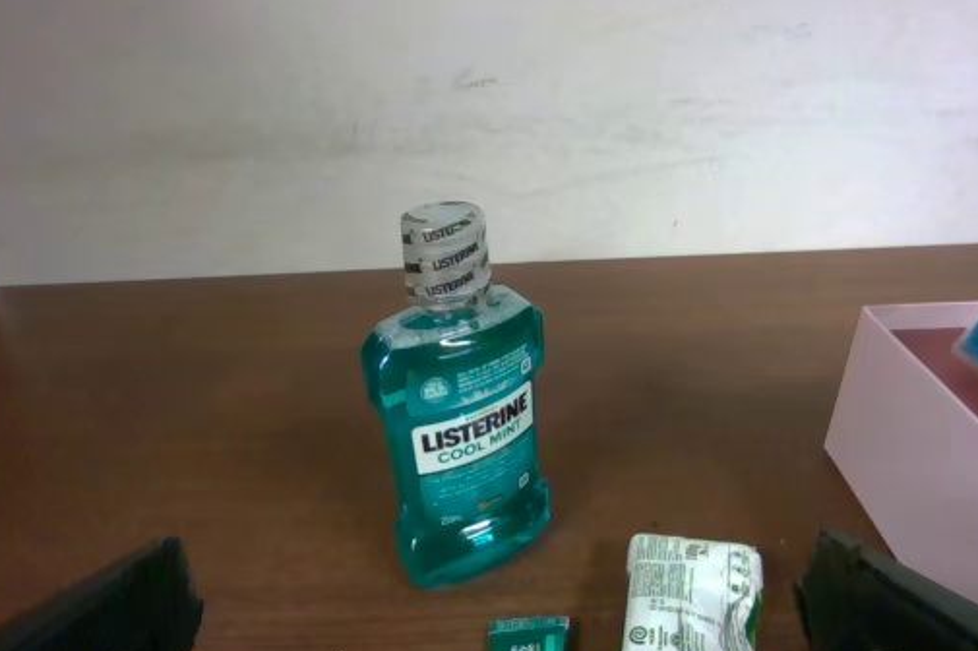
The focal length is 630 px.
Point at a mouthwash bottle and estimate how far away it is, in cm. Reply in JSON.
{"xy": [452, 353], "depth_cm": 23.8}
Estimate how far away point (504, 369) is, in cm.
25.0
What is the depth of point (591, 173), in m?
0.579
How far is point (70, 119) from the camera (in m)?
0.558
